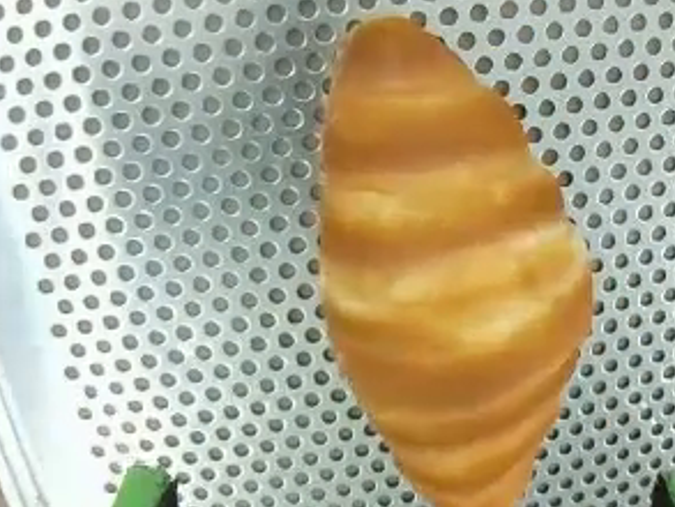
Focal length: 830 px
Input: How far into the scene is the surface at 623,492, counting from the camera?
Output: 0.267 m
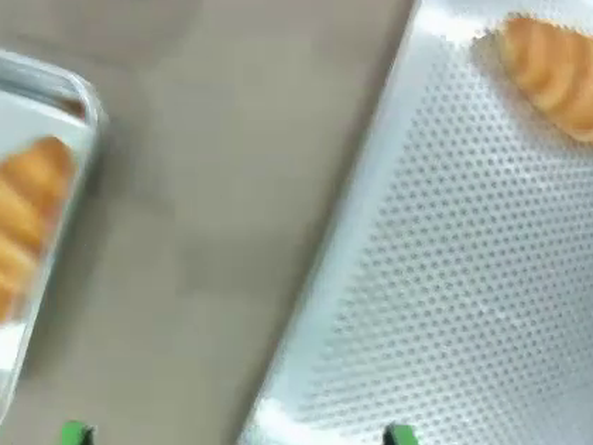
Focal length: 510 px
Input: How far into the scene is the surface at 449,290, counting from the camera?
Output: 0.298 m
